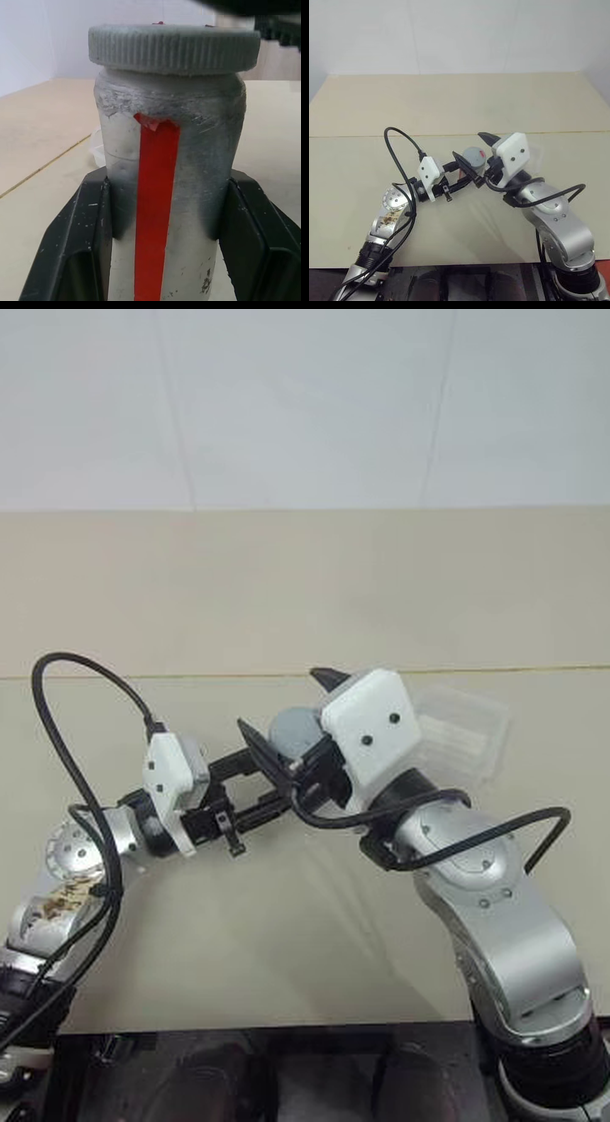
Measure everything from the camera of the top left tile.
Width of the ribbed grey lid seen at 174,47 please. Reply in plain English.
The ribbed grey lid seen at 174,47 measures 1.1 cm across.
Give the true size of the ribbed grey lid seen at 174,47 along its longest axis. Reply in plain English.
The physical length of the ribbed grey lid seen at 174,47 comes to roughly 4.2 cm.
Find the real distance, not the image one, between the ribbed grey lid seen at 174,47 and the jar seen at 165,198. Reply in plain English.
Going straight from the ribbed grey lid seen at 174,47 to the jar seen at 165,198 covers 3.7 cm.
